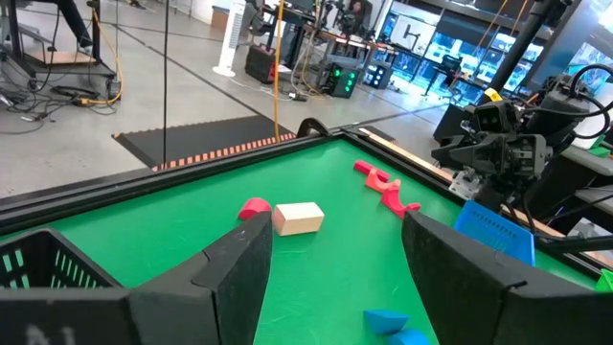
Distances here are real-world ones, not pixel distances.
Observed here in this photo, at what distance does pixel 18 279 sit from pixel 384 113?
4.90 metres

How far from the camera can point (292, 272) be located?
1.136 ft

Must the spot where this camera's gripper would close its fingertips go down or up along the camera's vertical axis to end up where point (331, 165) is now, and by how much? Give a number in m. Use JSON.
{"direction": "up", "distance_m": 0.039}

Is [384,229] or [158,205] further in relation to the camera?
[384,229]

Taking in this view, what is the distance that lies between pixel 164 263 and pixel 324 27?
15.463 feet

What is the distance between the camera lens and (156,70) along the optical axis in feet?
10.65

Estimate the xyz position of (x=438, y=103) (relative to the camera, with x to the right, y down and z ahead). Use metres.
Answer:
(2.212, -1.238, 5.288)

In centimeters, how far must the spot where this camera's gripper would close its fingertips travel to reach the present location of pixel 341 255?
30.3

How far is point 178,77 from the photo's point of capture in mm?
3295

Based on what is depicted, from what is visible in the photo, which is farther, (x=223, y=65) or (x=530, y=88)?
(x=223, y=65)

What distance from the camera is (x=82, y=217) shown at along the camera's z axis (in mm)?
318

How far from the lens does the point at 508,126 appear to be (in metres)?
0.48

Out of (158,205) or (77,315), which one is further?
(158,205)

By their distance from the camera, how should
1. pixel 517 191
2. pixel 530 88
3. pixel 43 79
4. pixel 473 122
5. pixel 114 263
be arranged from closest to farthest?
1. pixel 114 263
2. pixel 473 122
3. pixel 517 191
4. pixel 530 88
5. pixel 43 79

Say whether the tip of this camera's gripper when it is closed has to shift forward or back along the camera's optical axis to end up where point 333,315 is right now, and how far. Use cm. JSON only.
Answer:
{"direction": "forward", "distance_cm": 20.4}

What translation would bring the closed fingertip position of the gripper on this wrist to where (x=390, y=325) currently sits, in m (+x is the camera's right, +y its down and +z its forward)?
(0.071, 0.130, 0.197)

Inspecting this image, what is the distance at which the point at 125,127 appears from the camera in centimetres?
210.8

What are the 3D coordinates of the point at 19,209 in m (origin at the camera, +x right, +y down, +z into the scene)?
(-0.265, 0.031, 0.281)

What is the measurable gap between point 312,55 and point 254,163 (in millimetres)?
4516

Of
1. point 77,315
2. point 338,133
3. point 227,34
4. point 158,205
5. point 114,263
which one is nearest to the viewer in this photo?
point 77,315

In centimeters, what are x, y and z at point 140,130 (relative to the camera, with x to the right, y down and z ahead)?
(-117.1, -30.9, 214.0)

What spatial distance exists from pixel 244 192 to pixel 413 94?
17.909ft

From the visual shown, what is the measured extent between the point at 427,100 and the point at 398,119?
905 mm

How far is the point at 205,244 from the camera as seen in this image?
340 millimetres

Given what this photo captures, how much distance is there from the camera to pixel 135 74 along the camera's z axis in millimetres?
2974

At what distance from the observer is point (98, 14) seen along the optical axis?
233.5cm

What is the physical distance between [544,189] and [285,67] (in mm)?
4101
